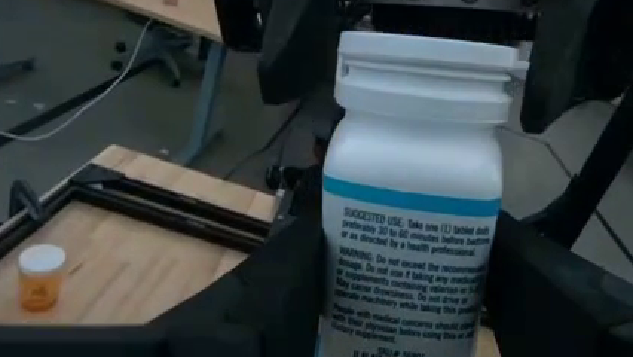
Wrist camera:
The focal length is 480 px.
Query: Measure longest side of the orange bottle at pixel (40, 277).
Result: About 0.079 m
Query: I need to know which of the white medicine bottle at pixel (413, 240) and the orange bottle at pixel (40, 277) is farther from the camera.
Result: The orange bottle
